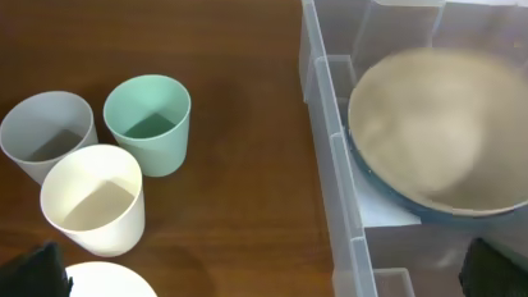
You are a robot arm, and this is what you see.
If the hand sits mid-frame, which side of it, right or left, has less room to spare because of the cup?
left
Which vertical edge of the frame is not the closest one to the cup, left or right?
right
